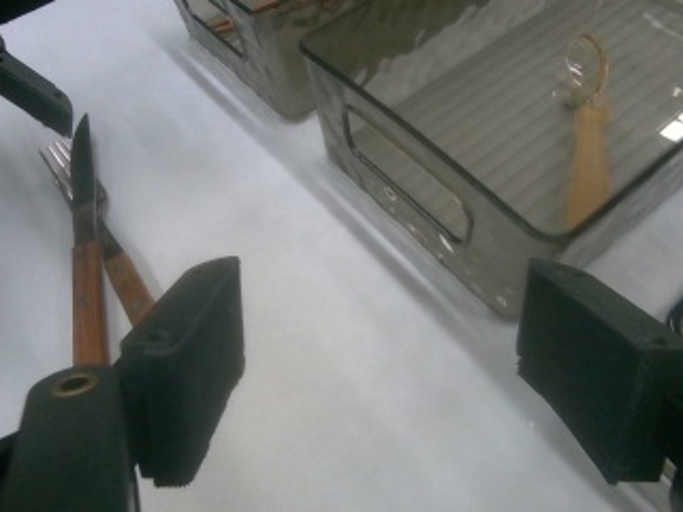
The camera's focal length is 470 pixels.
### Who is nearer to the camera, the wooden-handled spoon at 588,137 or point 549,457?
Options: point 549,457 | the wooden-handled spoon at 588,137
point 549,457

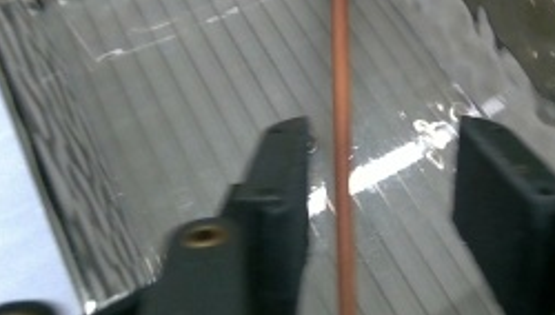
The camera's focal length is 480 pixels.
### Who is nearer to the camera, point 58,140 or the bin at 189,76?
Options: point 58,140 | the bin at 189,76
point 58,140

